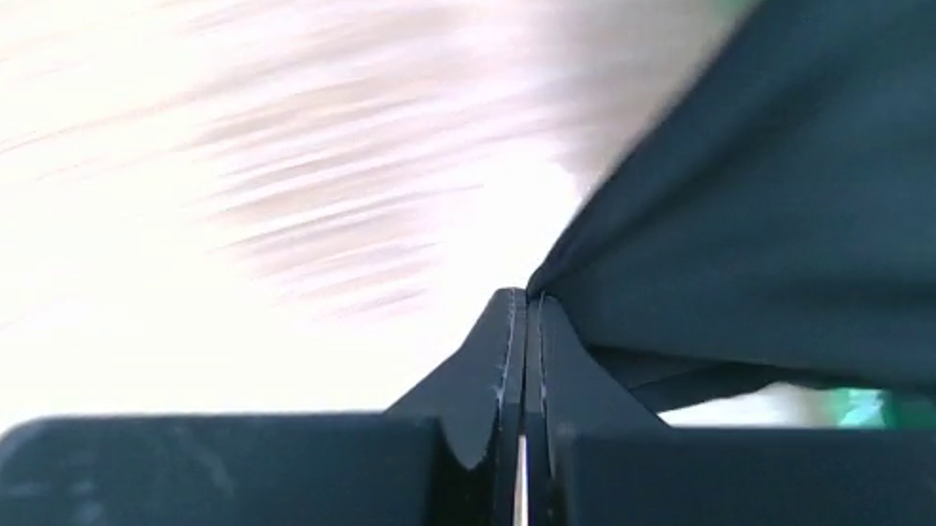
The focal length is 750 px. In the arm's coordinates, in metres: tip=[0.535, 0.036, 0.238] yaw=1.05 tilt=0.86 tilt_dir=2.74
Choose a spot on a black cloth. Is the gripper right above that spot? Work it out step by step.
Black cloth: at (885, 198)
Where the gripper would land: (592, 239)
Gap right in the picture ≈ 0.121 m
Gap up in the picture ≈ 0.021 m
Picture right, in the arm's axes = (cos(yaw), sin(yaw)) = (cos(1.05), sin(1.05)) = (0.498, 0.867)
Picture up, in the arm's axes = (-sin(yaw), cos(yaw)) = (-0.867, 0.498)
Move = gap right × picture right + gap up × picture up = 0.121 × (0.498, 0.867) + 0.021 × (-0.867, 0.498) = (0.042, 0.115) m
New position = tip + move = (0.535, 0.036) + (0.042, 0.115) = (0.577, 0.151) m
Length of the move = √(0.042² + 0.115²) = 0.122 m
Lined up (within 0.02 m)? 0.122 ≥ 0.02, so no
